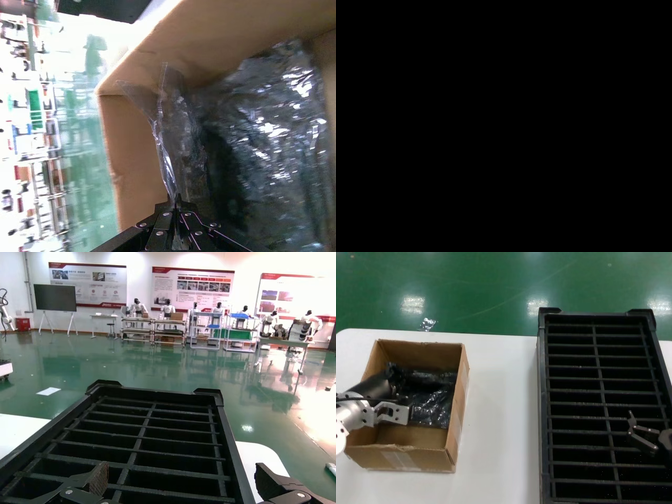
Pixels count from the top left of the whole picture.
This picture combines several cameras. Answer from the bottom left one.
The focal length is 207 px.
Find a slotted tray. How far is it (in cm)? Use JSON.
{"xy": [152, 436], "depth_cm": 41.3}
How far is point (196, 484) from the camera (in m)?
0.300
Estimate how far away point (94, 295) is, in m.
6.998
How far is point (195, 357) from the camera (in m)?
5.081
